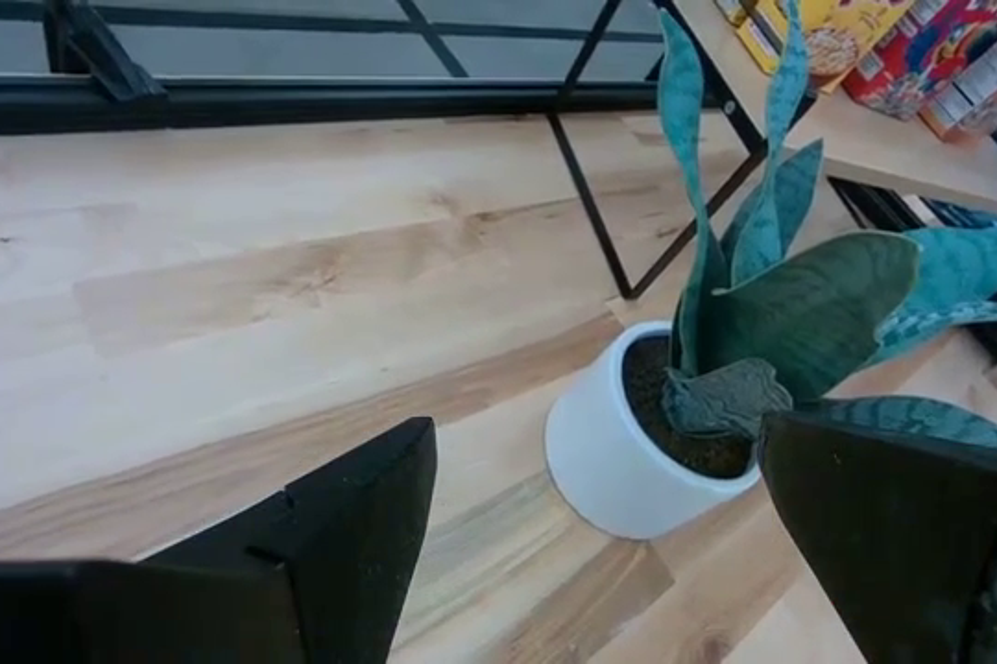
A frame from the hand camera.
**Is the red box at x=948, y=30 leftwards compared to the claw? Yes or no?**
No

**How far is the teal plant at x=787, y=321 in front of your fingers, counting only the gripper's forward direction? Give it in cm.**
7.6

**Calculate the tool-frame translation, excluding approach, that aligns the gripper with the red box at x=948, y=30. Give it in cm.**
right: 24.9; up: 11.0

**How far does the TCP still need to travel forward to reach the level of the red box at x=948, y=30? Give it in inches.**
12.9

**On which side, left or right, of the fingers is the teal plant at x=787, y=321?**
right

